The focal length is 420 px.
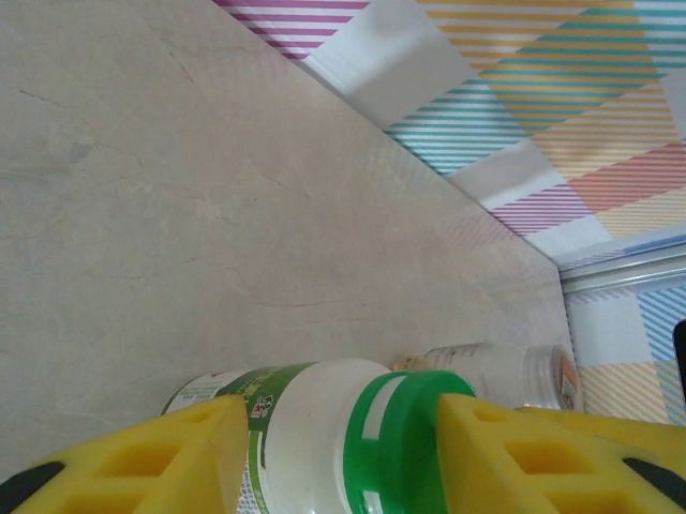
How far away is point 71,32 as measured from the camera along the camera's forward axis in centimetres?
16.6

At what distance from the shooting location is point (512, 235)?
0.478 m

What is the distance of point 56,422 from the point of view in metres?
0.131

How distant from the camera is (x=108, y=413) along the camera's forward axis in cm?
14.3

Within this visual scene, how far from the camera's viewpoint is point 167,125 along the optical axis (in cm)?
18.7

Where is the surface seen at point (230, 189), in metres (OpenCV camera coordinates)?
(-0.051, -0.034, 0.204)

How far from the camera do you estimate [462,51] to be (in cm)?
26.4

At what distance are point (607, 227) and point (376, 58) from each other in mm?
370

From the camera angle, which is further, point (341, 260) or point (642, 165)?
point (642, 165)

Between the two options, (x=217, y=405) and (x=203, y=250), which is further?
(x=203, y=250)

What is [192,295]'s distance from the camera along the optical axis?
0.578 feet

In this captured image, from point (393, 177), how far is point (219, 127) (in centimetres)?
15.0

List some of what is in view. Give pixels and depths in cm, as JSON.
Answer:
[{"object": "smaller translucent bottle", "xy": [489, 373], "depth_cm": 21.3}, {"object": "green cap", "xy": [405, 434], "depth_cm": 8.5}]

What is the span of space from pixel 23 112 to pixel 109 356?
0.091 metres

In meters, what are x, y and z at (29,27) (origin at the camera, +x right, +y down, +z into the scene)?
(-0.114, -0.086, 0.155)

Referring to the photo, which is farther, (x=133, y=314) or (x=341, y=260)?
(x=341, y=260)

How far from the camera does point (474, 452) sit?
0.069 metres

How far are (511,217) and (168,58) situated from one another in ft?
1.251
